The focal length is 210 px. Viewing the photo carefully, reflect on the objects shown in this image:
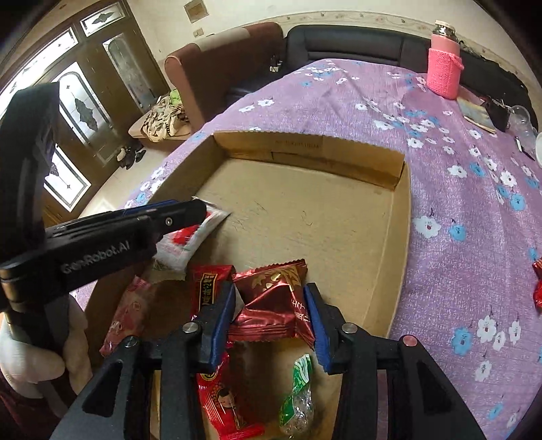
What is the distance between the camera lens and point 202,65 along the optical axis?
861 millimetres

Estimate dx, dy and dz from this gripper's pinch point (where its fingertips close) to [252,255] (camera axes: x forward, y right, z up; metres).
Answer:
(0.032, -0.013, 0.020)

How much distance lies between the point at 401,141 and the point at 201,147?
0.233 metres

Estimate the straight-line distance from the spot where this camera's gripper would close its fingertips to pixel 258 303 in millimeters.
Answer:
28

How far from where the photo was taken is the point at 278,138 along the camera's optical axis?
0.610 feet

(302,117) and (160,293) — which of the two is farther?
(302,117)

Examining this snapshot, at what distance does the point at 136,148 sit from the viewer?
2230 millimetres

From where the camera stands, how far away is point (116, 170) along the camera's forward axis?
7.415 ft

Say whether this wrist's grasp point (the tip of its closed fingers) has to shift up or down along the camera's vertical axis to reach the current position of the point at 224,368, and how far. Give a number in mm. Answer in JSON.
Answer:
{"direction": "down", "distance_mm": 44}

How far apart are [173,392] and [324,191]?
17.7 centimetres

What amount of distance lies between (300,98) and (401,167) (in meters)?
0.231

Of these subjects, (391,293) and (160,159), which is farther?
(160,159)

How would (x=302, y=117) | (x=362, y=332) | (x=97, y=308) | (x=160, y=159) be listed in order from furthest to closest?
1. (x=160, y=159)
2. (x=302, y=117)
3. (x=97, y=308)
4. (x=362, y=332)

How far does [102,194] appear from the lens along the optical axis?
6.781 feet

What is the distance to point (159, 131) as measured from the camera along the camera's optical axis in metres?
1.425

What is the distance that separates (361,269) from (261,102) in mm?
304

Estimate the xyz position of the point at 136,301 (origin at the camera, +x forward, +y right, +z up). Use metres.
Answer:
(0.144, -0.111, -0.057)

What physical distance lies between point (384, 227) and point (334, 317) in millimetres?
96

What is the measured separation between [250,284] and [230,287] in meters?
0.011

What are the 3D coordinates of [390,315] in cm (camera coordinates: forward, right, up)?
(8.6, 6.2, -4.2)

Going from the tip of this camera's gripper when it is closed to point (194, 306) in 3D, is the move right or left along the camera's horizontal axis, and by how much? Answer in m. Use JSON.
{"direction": "left", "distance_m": 0.050}

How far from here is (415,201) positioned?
0.151 metres

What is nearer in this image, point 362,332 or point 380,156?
point 362,332

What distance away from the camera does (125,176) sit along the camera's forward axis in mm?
2047

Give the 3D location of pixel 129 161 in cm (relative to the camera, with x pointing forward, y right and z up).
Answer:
(214.1, -177.7, 92.6)

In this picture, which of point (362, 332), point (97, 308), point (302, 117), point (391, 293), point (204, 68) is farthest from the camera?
point (204, 68)

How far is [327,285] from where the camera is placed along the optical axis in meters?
0.135
